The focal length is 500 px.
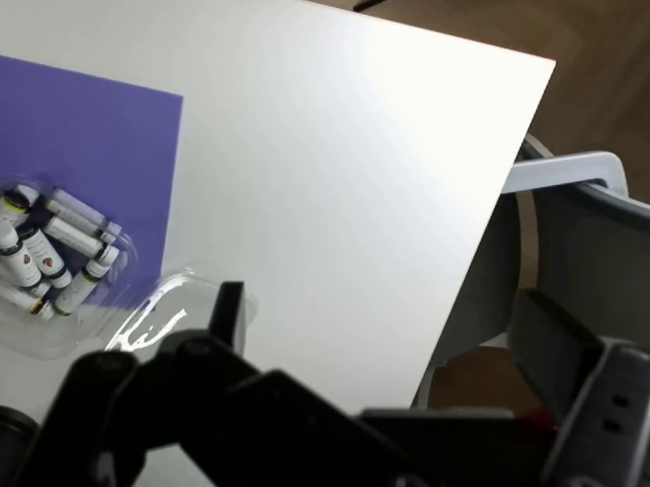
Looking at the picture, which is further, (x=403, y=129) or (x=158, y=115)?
(x=403, y=129)

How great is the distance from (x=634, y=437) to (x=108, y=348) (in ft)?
1.97

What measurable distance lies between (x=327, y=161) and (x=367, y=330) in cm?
24.7

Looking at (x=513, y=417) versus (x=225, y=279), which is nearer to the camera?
(x=513, y=417)

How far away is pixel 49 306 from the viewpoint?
0.54 meters

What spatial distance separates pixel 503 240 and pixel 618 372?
3.453ft

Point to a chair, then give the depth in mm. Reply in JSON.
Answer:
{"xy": [630, 271], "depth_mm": 857}

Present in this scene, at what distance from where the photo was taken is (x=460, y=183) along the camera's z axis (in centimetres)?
60.2

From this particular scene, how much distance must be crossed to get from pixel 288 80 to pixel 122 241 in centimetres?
24.9

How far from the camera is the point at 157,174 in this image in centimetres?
51.2

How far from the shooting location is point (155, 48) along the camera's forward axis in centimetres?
45.7

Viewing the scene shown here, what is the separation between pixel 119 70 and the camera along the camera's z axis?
45.9cm

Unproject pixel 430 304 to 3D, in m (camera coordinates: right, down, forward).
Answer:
(0.140, 0.081, 0.677)

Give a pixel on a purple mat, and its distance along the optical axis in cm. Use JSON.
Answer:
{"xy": [22, 121], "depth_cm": 45.9}

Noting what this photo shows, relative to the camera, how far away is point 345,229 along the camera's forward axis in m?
0.59

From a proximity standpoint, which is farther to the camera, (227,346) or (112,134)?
(112,134)

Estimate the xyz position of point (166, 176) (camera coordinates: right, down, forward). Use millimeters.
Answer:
(-169, -71, 516)

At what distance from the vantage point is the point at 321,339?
0.66 metres

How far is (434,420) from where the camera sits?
9.7cm
